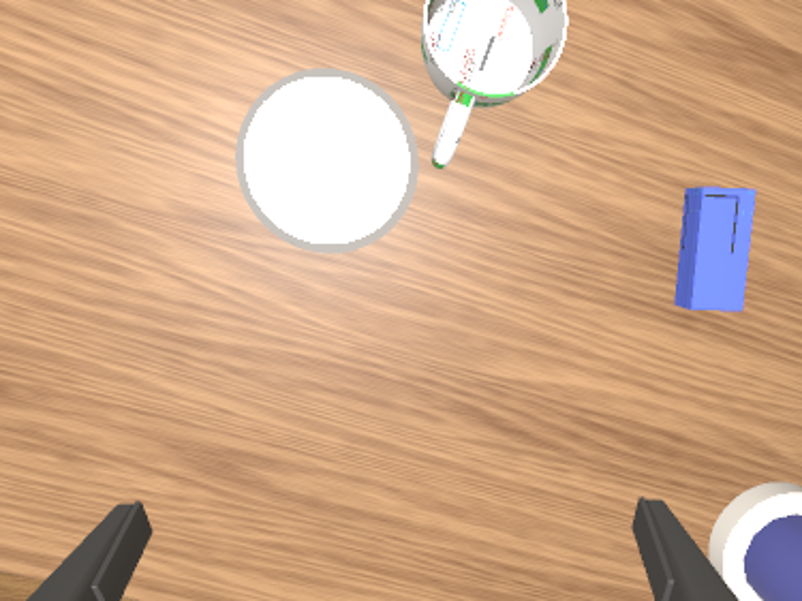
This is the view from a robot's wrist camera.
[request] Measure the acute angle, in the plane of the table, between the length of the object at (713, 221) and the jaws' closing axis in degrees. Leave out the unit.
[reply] 88
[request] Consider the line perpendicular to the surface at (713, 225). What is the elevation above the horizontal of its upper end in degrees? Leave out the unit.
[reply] 89
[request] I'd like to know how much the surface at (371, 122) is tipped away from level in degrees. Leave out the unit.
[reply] 0
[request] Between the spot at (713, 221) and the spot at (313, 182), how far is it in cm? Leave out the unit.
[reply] 24
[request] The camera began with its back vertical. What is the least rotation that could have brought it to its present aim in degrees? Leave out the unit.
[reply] 82
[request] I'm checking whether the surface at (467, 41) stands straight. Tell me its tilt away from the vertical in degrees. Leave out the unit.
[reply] 90
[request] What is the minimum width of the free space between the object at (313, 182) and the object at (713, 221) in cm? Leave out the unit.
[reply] 17
